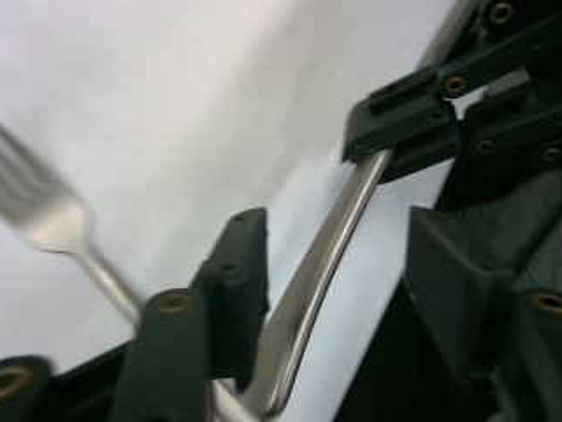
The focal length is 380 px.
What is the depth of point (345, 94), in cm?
19.2
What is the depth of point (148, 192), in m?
0.159
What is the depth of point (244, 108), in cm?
17.6
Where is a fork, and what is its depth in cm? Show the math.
Pixel: (13, 187)
Endpoints: (18, 230), (61, 182)
Size in the image = √((61 − 18)² + (230 − 182)²) = 64 px
Real size ≈ 2.3 cm
Distance = focal length × real size / size in the image = 380 × 2.3 / 64 = 13.7 cm
